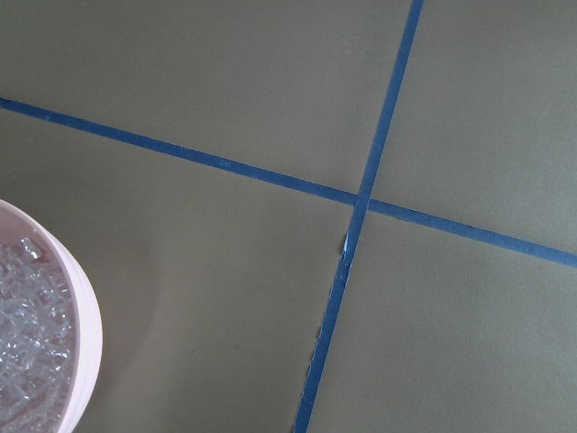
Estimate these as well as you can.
### In this image, which is closer: point (x=348, y=26) or point (x=525, y=281)?
point (x=525, y=281)

### Find the real distance, not the image one, between point (x=406, y=38) and point (x=261, y=151). Answer in meters.
0.171 m

### Can you tell how far point (x=261, y=151) is from the camera? Answer in meters.
0.365 m

### the depth at point (x=268, y=285)? Answer in meters.
0.338 m

